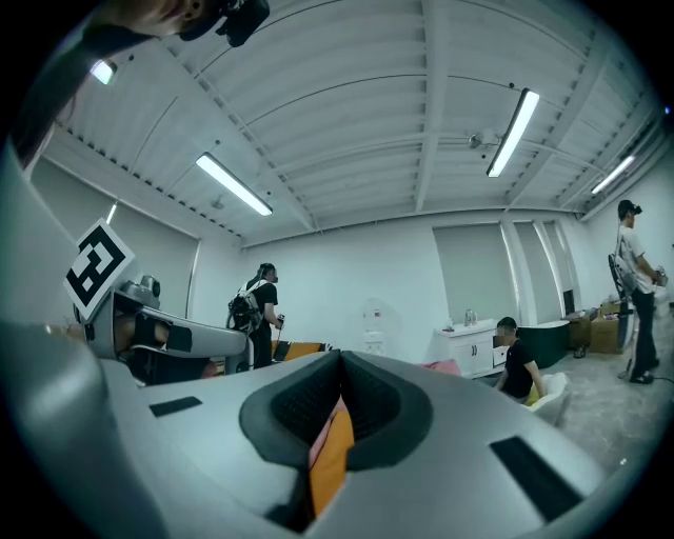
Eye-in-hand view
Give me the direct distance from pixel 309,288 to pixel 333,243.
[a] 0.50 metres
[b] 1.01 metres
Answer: b
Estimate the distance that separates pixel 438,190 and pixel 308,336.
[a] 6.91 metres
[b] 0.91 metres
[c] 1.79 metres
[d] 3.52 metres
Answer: d
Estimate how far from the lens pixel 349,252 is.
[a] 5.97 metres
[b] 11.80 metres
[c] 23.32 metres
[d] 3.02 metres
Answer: d
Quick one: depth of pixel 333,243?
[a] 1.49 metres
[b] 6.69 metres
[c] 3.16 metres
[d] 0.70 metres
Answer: c
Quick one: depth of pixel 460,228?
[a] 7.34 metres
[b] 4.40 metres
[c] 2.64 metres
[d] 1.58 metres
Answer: c
